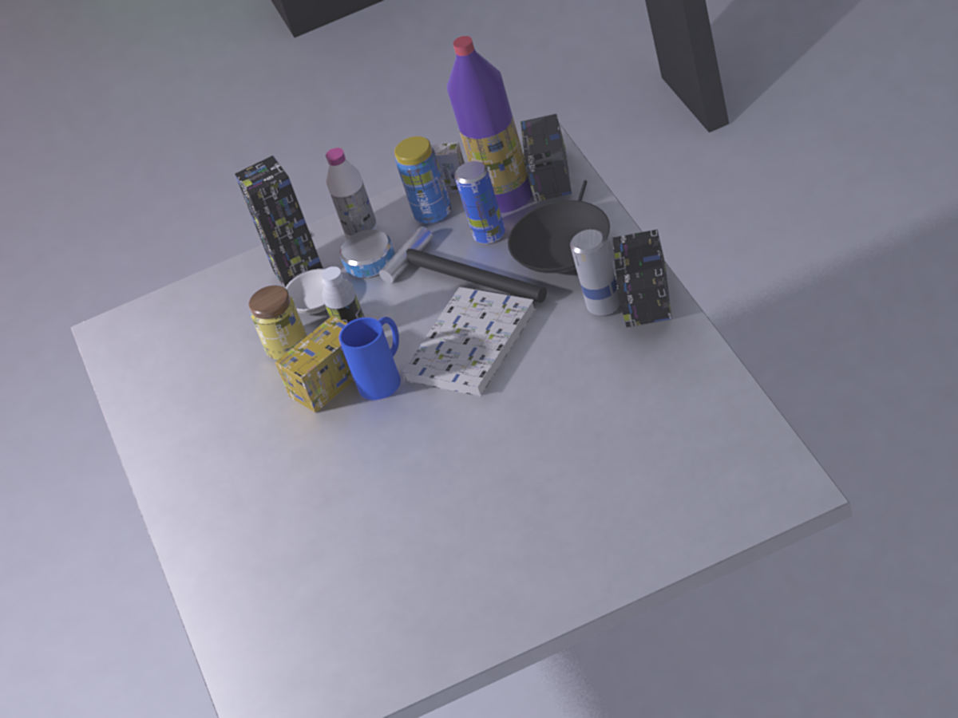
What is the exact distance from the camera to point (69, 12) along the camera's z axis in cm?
580.6

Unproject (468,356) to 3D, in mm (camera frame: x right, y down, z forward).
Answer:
(-16, -4, 3223)

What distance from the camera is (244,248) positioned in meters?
4.885

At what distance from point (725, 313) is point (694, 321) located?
118.6 centimetres

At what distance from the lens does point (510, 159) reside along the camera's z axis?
134.52 inches

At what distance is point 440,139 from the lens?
5012 millimetres

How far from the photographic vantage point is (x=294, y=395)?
325.7cm

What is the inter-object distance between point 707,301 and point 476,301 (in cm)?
119.5

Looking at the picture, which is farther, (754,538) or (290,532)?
(290,532)

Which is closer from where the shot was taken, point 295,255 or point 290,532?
point 290,532

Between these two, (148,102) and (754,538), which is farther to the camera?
(148,102)

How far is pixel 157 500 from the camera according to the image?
3.183 metres

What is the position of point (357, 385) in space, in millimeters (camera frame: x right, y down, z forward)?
(-183, 40, 3234)

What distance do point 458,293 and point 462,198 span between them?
0.524ft

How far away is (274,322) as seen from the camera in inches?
129.30

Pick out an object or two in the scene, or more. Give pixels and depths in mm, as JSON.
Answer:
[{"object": "jar", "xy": [276, 320], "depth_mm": 3284}, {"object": "bottle", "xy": [349, 195], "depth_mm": 3445}]

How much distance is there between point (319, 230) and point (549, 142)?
41.2cm

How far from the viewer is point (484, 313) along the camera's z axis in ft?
10.771
